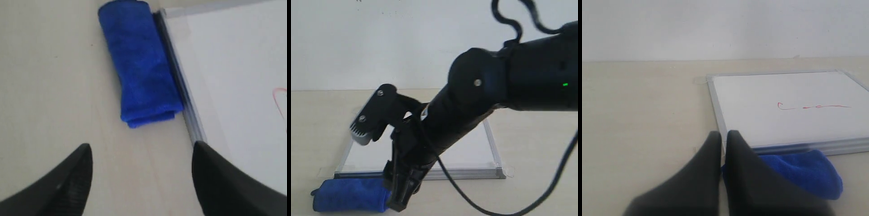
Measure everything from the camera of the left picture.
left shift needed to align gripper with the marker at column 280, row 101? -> No
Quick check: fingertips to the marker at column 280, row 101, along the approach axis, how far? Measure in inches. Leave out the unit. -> 7.2
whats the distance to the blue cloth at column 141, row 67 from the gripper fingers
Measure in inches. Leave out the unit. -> 5.5
